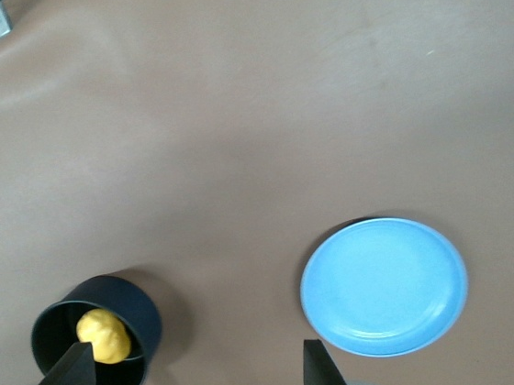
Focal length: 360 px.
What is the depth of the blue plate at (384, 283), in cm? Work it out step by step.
Physical span ~ 19.9 cm
Edge pixels: (301, 287), (466, 287)
Span in the image = 466 - 301 = 165 px
Depth = focal length * physical span / span in the image = 360 * 19.9 / 165 = 43.4 cm
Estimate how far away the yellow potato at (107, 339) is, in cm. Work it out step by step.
Physical span ~ 8.8 cm
Edge pixels: (86, 313), (123, 359)
Span in the image = sqrt((123 - 86)**2 + (359 - 313)**2) = 59 px
Depth = focal length * physical span / span in the image = 360 * 8.8 / 59 = 53.7 cm
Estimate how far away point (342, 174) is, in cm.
43.9
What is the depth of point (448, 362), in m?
0.49
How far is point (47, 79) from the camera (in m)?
0.46
